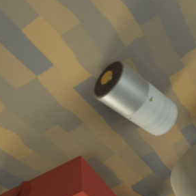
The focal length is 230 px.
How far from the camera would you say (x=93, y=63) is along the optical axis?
0.453 feet

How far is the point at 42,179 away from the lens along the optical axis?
0.599 feet

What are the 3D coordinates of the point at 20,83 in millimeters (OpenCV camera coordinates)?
(-44, -9, 141)

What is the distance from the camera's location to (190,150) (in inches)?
7.54

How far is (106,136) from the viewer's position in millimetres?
173

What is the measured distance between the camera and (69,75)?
0.463ft

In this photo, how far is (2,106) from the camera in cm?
14.9

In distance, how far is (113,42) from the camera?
131mm

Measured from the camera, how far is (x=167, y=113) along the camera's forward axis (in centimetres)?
13.6

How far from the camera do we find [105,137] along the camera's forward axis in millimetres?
174
